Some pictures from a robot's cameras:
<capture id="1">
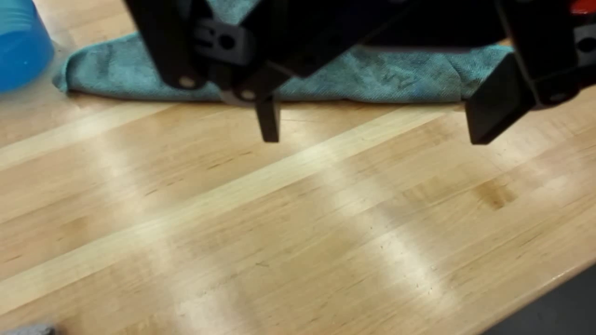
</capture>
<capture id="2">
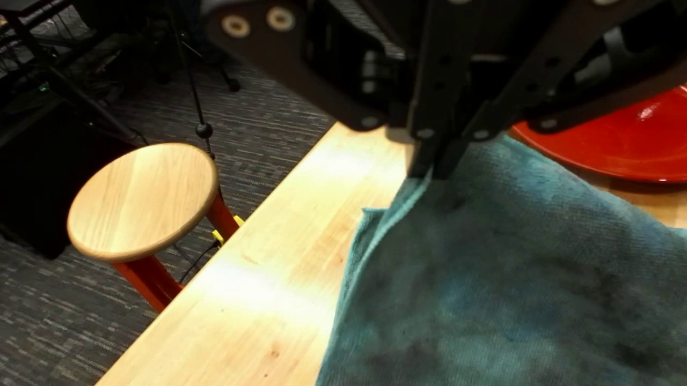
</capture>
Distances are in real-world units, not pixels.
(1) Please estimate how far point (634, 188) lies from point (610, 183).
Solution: ~1.6cm
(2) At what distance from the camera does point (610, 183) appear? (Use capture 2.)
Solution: ~30.1cm
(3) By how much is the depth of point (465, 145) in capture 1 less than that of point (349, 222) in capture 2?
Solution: 5.7cm
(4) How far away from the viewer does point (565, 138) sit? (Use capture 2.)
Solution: ~32.3cm
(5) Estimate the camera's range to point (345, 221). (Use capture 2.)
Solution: ~31.8cm
